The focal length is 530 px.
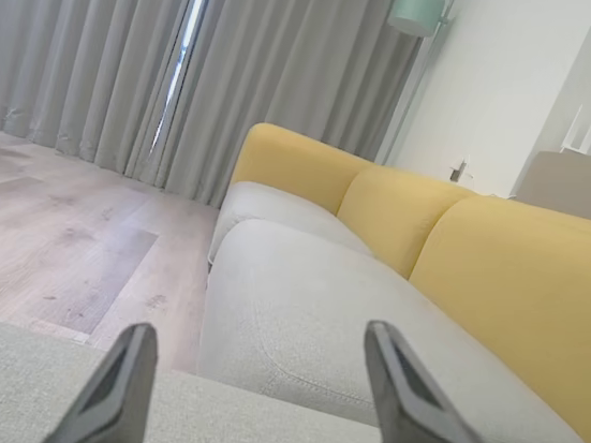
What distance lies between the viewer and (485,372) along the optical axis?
2.809 feet

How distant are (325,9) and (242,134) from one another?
0.966 meters

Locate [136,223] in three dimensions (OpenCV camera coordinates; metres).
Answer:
(-0.747, 0.010, 2.437)

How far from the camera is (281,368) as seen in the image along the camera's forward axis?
64.2 cm

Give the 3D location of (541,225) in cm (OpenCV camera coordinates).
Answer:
(56.8, 1.3, 126.6)

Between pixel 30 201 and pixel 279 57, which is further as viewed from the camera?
pixel 279 57

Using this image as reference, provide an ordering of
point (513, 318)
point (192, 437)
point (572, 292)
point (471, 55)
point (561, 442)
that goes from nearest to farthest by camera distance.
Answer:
point (192, 437), point (561, 442), point (572, 292), point (513, 318), point (471, 55)

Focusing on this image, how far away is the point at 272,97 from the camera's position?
145.48 inches

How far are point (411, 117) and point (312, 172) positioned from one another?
88.2 centimetres

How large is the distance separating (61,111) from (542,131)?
2.921 meters

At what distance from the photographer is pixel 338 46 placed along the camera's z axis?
3714mm

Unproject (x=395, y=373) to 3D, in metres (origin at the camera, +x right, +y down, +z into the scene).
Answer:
(0.016, 0.025, 0.084)

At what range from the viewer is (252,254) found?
1191 millimetres

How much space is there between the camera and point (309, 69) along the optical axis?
12.150 ft

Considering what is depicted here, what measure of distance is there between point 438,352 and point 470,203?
3.005 ft

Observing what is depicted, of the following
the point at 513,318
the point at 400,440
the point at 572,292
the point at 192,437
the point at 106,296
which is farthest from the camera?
the point at 106,296

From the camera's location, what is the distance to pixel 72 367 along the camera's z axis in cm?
38.2

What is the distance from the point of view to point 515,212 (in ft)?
4.664

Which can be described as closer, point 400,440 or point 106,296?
point 400,440

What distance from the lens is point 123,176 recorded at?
354.0 centimetres

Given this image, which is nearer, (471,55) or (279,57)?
(471,55)

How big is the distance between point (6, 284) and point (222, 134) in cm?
251.0

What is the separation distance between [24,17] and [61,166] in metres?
1.087
